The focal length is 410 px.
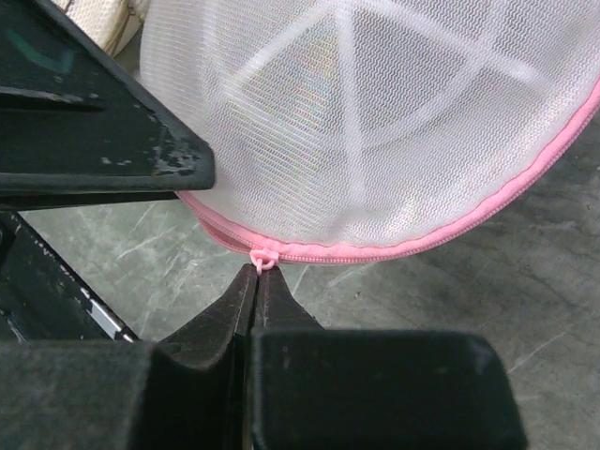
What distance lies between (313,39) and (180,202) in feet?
0.578

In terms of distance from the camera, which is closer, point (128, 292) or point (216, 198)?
point (216, 198)

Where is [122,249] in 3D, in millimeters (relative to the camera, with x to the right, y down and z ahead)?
(-125, 17, 279)

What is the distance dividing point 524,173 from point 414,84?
0.038 m

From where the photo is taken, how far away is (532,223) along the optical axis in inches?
7.82

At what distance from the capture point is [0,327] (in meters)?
0.303

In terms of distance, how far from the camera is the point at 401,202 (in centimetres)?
12.1

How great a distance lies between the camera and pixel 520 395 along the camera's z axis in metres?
0.190

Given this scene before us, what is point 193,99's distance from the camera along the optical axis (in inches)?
5.03

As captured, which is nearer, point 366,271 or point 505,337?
point 505,337

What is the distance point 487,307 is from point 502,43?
0.431 feet

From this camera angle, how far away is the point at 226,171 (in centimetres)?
12.9

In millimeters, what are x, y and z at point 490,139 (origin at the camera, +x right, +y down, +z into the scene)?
(51, -23, 112)

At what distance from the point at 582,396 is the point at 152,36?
224mm

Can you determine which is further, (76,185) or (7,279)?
(7,279)

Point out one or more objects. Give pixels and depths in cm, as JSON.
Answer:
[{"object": "pink zipper", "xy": [473, 211], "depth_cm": 11.3}]

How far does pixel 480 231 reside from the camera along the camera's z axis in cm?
20.6

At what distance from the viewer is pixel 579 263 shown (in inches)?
7.48
